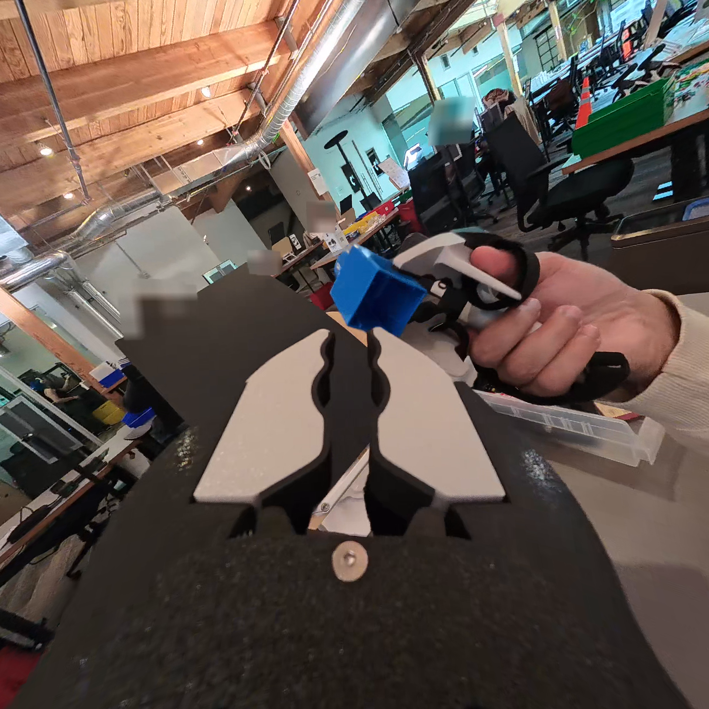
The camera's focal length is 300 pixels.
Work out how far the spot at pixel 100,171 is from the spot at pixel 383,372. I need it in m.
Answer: 5.68 m.
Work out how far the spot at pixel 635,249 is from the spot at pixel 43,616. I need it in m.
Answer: 4.23 m.
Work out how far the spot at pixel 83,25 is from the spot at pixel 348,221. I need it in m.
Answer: 2.94 m.
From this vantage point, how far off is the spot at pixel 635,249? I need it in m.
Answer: 1.26 m.
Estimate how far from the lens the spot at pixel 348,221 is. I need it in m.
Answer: 4.17 m.
